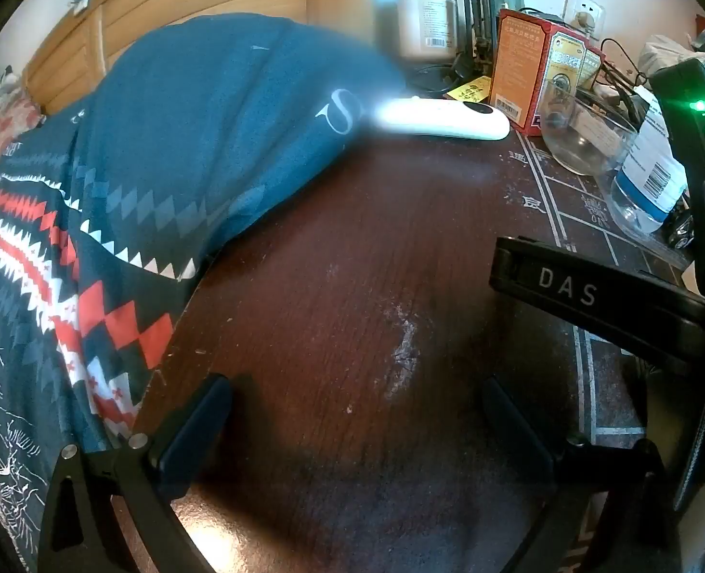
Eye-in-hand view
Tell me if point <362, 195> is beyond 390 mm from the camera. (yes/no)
no
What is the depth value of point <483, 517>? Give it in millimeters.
70 mm
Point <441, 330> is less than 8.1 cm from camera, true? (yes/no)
no
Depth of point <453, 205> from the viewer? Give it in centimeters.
15.9 cm
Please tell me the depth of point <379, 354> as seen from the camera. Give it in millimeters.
113 mm
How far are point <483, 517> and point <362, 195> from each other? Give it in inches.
6.6 in
